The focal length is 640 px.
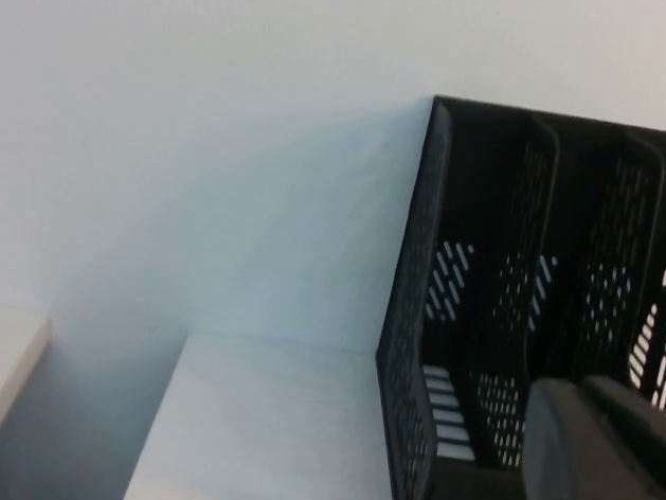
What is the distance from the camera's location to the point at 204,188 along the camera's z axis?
57.5cm

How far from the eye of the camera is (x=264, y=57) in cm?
53.0

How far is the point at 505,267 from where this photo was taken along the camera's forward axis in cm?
55.6

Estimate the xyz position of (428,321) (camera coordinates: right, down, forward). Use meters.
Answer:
(0.093, 0.070, 0.627)

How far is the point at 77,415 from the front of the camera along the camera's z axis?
67.9cm

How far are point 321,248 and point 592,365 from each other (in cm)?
25.9

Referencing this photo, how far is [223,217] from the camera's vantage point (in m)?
0.589

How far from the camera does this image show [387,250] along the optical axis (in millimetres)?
611

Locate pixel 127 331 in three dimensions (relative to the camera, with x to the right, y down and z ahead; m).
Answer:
(-0.204, 0.081, 0.636)

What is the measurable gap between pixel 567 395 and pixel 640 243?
0.452m

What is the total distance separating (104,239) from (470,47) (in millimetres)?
365

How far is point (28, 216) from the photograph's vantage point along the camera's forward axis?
0.579 metres

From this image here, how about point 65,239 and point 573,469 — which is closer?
point 573,469

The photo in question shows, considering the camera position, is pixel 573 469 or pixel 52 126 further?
pixel 52 126

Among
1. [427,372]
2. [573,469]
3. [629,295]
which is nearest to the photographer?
[573,469]

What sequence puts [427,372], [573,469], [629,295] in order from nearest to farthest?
[573,469] → [629,295] → [427,372]

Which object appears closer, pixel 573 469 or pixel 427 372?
pixel 573 469

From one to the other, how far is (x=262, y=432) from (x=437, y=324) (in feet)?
0.670

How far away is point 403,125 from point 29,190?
13.19 inches

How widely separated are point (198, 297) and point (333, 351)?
0.483ft

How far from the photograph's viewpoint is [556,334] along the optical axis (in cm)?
60.9

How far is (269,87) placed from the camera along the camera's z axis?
0.541 meters

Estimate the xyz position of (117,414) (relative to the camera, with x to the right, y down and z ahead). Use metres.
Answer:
(-0.230, 0.176, 0.681)
